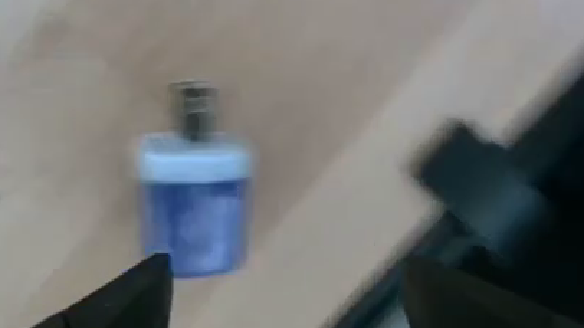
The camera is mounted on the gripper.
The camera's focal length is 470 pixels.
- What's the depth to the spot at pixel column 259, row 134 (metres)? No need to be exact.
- Around 0.14 m.
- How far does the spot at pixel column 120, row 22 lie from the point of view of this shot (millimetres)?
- Around 123 mm.
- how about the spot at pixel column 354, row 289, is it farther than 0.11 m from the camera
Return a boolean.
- True
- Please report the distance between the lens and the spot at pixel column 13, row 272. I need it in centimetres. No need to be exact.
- Around 13 cm.
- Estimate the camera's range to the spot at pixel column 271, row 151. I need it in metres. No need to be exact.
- Around 0.14 m.
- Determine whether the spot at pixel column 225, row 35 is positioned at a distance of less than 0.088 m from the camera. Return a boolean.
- False
